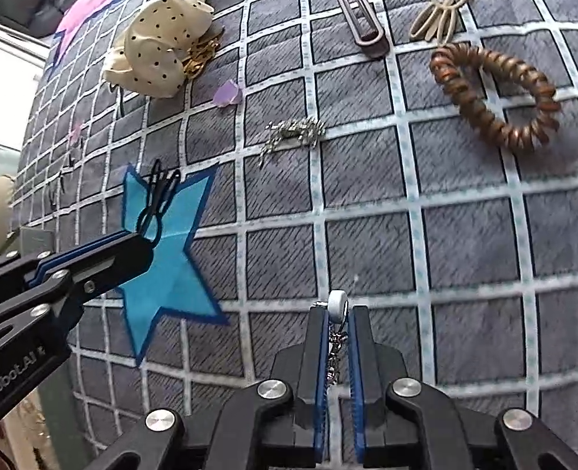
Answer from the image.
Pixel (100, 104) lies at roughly 28 centimeters from the camera.
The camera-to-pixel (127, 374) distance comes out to 22 centimeters.
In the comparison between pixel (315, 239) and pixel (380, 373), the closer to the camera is pixel (380, 373).
